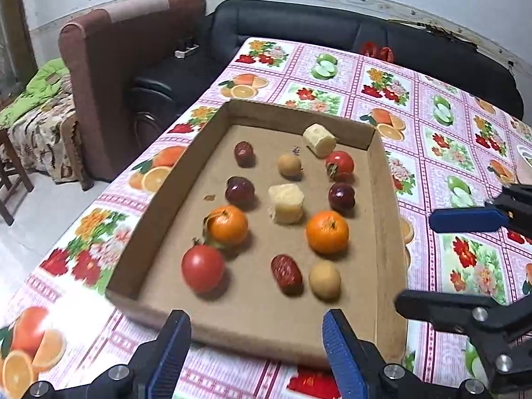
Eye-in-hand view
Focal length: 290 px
Q: Is the 57 mm finger gap too small to fit the pale yellow peeled chunk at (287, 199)?
A: No.
Q: Assuming the cardboard tray at (253, 319) stays put, should the pale yellow peeled chunk be carried down or up in the picture to reach it?
A: Down.
